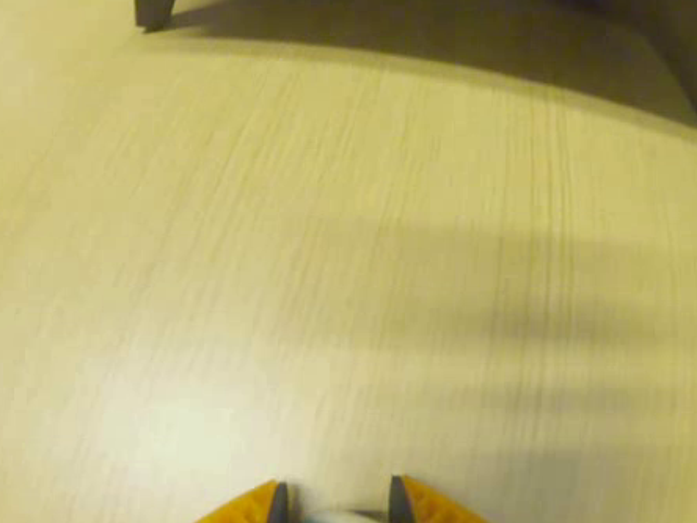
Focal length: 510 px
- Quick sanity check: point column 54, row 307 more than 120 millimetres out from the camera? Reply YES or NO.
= YES.
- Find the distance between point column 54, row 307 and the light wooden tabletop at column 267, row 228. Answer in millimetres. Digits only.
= 88
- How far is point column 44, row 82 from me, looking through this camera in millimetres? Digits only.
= 230
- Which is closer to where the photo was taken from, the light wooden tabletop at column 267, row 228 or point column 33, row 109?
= light wooden tabletop at column 267, row 228
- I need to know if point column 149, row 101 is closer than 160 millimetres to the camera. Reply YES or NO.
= NO.
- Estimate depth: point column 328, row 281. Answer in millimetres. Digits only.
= 173
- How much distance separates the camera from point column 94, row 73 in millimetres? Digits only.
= 229
